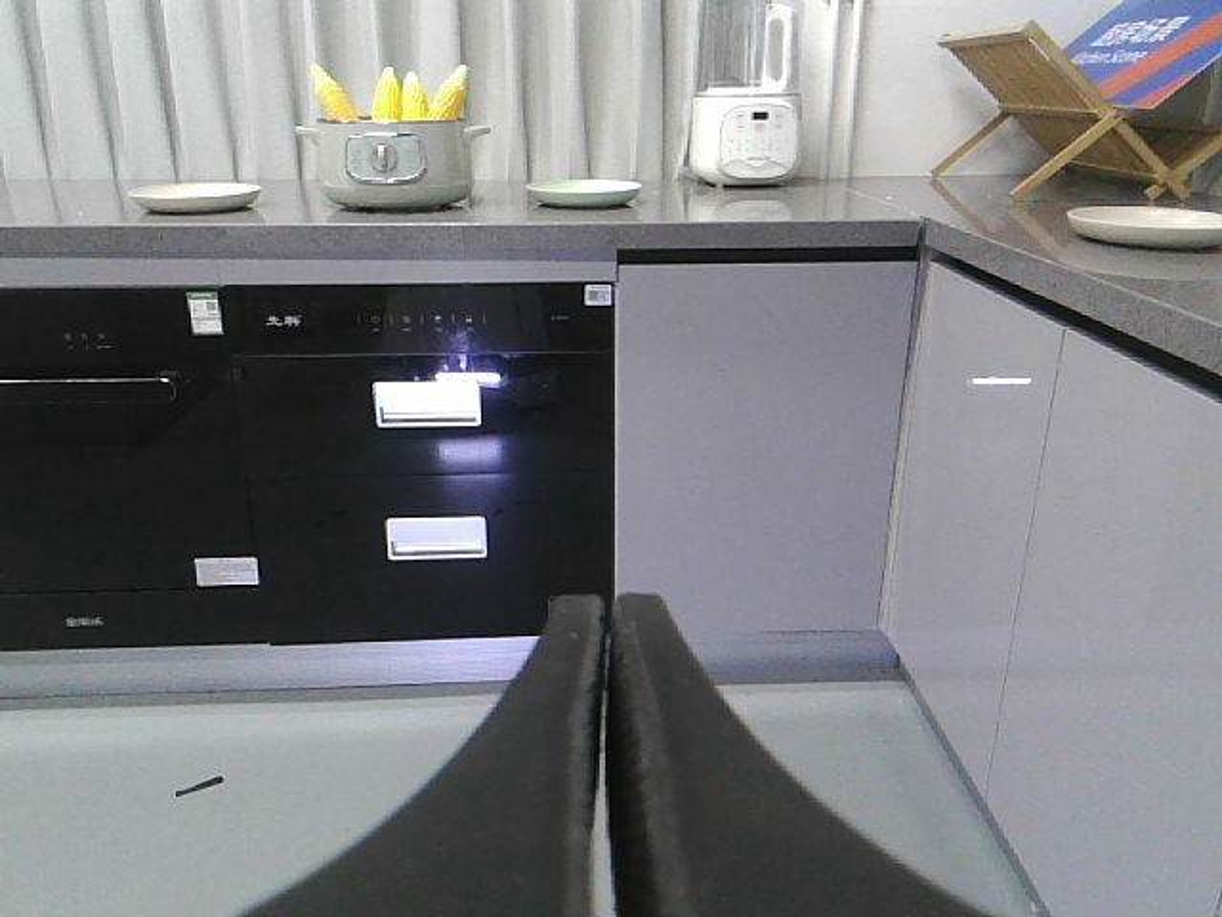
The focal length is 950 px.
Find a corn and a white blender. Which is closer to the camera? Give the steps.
Corn: at (337, 104), depth ≈ 150.7 cm
White blender: at (749, 100), depth ≈ 175.3 cm
Depths: 150.7 < 175.3
Answer: corn
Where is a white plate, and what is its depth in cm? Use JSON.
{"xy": [188, 195], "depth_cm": 154.2}
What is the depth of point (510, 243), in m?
1.40
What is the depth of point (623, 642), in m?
0.10
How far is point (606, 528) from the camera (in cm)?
159.4
